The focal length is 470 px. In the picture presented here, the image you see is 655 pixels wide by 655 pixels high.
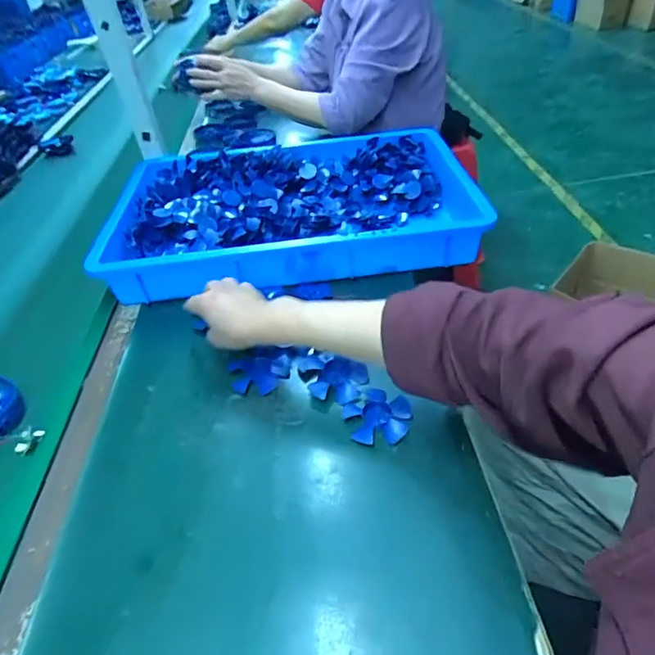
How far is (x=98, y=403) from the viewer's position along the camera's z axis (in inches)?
21.79

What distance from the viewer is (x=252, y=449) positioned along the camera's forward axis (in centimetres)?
48.9

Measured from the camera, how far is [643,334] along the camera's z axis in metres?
0.257

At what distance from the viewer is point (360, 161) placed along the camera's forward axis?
2.855 feet

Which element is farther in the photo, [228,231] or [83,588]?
[228,231]

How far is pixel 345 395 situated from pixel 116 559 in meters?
0.266

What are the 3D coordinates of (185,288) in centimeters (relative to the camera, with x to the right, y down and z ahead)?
(-20.3, -5.5, 67.0)

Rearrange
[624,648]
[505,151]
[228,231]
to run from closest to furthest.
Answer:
[624,648] → [228,231] → [505,151]

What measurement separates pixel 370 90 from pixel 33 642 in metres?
1.110

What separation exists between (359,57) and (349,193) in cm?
41.5

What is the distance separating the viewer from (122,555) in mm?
414

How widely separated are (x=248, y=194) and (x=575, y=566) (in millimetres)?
806

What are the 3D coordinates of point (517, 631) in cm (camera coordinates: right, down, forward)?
(13.9, 22.4, 34.5)

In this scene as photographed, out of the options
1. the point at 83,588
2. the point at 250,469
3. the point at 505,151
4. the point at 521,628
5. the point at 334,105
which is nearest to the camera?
the point at 521,628

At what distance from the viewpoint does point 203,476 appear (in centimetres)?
46.9

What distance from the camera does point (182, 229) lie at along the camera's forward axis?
76.4 cm

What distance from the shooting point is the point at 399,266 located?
679 mm

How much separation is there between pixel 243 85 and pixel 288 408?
872 millimetres

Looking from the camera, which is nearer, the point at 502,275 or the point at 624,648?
the point at 624,648

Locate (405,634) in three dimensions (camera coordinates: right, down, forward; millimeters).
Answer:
(59, 231, 353)

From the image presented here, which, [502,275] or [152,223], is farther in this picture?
[502,275]

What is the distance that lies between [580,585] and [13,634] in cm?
77.0

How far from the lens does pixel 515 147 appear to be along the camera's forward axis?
8.482 ft
